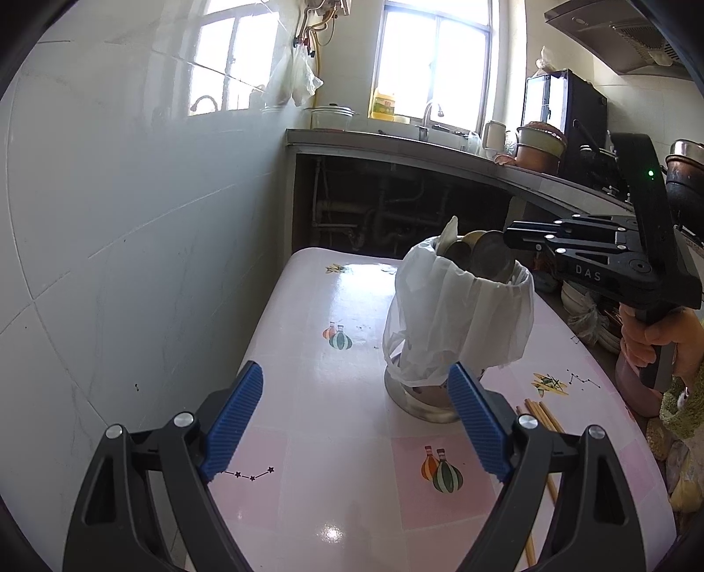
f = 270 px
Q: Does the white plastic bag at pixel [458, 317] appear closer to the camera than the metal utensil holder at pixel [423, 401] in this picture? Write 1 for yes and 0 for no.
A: 1
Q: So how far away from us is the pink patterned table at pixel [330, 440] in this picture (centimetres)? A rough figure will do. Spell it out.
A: twenty-three centimetres
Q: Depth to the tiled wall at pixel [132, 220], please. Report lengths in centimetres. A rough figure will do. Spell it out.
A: thirty centimetres
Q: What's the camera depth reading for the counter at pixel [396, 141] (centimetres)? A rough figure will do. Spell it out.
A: ninety-eight centimetres
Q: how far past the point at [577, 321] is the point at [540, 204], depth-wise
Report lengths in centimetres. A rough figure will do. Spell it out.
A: twelve centimetres
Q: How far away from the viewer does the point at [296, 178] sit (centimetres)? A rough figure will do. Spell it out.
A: one hundred sixteen centimetres
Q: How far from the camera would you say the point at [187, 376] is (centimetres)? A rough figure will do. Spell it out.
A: fifty-two centimetres
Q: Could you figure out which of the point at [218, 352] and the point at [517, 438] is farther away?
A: the point at [218, 352]
